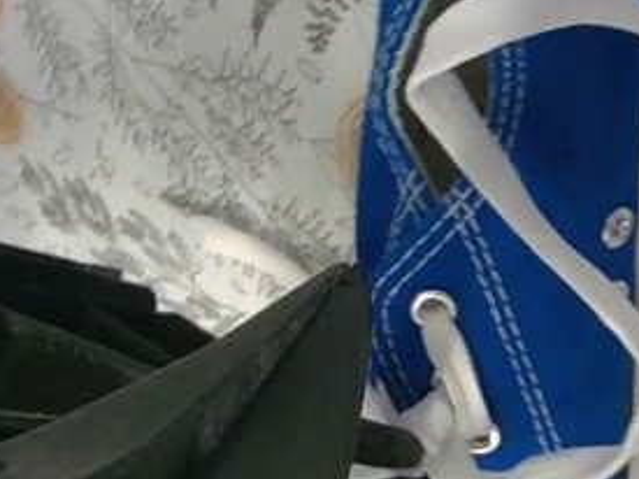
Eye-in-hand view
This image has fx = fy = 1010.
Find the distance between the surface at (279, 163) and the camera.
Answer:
31.1 centimeters from the camera.
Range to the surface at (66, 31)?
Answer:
It's about 35.3 centimeters away.
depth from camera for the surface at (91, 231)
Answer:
Its depth is about 38.3 centimeters.
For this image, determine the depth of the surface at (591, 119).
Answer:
It's roughly 18.4 centimeters from the lens.
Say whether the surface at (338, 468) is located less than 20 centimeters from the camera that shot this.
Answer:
yes
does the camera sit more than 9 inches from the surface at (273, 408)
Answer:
no
